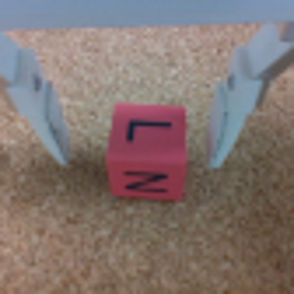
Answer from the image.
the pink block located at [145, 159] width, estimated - 3 cm
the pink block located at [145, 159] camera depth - 16 cm
